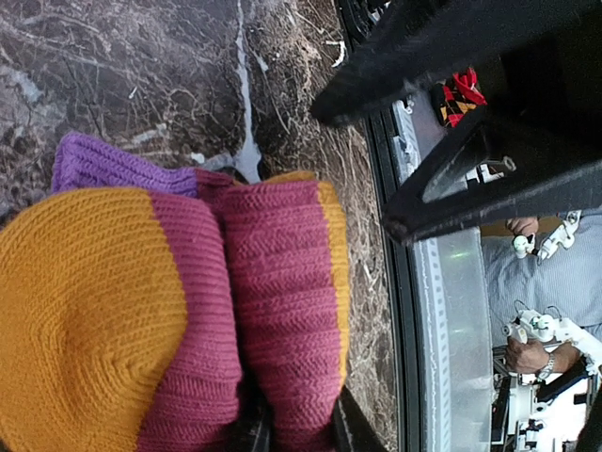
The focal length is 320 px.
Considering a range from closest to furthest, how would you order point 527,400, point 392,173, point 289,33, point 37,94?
point 37,94 → point 289,33 → point 392,173 → point 527,400

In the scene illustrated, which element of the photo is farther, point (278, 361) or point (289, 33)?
point (289, 33)

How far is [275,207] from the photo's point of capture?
86 mm

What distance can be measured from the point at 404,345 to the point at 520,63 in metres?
0.18

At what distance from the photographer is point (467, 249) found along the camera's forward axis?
44.0cm

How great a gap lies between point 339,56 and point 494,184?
0.18 meters

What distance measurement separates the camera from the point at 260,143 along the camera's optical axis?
128 millimetres

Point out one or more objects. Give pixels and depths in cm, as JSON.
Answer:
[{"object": "sock", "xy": [188, 301], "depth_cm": 6.8}]

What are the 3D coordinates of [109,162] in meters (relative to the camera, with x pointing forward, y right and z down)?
(0.074, -0.048, -0.017)

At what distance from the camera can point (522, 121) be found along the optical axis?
0.09 meters

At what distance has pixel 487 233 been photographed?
34.99 inches

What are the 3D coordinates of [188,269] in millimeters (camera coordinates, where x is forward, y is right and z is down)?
(70, -24, 10)

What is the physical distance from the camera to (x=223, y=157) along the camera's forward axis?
111 millimetres

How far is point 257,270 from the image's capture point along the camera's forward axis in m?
0.08

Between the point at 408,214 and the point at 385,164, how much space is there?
0.15 meters

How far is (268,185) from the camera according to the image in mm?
86

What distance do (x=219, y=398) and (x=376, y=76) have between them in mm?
82

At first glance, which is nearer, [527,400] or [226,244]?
[226,244]
